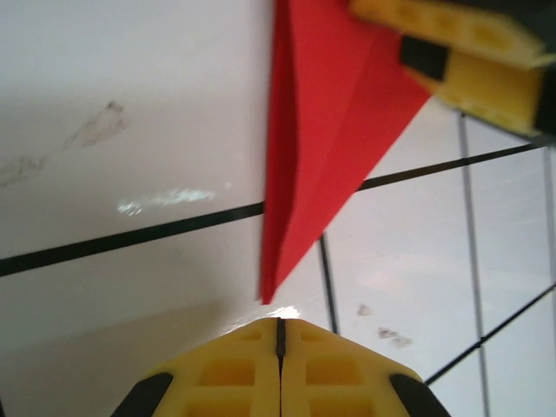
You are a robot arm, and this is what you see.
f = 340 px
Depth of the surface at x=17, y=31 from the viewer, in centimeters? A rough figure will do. about 8 cm
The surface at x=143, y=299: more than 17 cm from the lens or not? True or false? false
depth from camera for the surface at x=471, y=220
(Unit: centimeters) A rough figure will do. about 18 cm
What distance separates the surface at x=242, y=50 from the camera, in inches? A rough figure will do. about 4 in
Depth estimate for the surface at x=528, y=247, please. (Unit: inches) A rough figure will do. about 9 in
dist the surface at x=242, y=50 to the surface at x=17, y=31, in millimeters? about 58 mm
